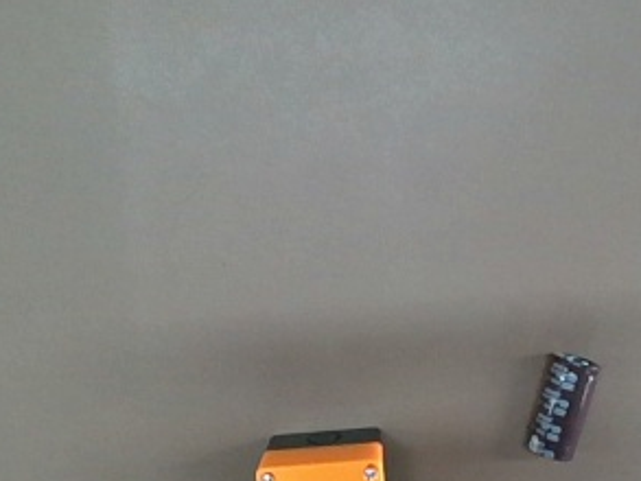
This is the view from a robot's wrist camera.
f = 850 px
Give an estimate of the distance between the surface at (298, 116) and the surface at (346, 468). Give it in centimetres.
~20.7 centimetres
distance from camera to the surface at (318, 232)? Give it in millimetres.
~516 millimetres
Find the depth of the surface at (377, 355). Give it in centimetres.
~52.0 centimetres
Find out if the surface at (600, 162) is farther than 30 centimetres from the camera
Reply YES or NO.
YES
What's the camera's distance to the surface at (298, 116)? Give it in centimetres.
~51.1 centimetres
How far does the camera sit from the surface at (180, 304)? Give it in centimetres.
~52.6 centimetres
